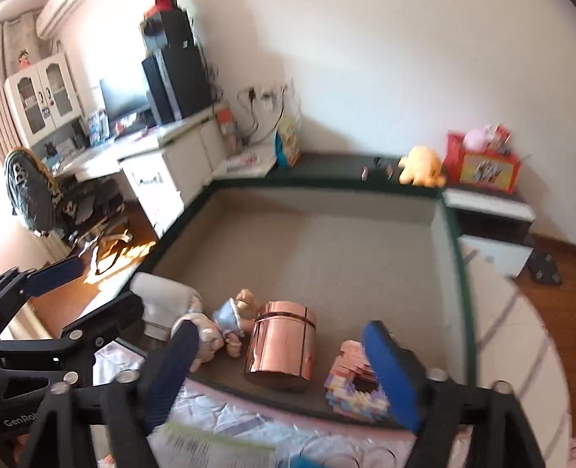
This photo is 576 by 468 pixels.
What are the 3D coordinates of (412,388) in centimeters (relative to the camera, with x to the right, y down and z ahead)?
(3.9, 4.6, 6.2)

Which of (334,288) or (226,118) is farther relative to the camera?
(226,118)

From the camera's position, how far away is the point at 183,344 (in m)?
0.085

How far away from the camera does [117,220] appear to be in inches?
68.57

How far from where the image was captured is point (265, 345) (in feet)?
0.469

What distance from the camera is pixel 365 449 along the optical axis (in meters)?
0.115

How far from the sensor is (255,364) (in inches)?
5.34

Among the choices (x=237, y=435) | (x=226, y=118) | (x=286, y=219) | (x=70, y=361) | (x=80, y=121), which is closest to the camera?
(x=70, y=361)

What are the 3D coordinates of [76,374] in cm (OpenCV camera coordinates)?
(-8.2, 5.2, 6.3)

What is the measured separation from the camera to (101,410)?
0.048m

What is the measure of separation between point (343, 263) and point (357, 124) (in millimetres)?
1077

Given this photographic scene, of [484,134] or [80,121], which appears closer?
[484,134]

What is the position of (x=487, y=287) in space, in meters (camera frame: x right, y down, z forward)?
(0.191, 0.046, 0.187)

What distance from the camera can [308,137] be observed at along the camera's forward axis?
4.089ft

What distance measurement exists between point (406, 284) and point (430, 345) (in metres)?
0.064

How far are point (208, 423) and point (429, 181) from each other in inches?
39.95

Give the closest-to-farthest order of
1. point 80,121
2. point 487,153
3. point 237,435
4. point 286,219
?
point 237,435, point 286,219, point 487,153, point 80,121

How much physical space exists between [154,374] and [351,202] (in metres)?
0.264

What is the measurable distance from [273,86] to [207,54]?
0.416 metres

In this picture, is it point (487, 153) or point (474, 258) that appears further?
point (487, 153)

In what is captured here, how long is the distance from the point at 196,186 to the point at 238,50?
72.5 centimetres

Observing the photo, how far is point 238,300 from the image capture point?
0.179m

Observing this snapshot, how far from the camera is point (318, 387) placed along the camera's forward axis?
0.498ft
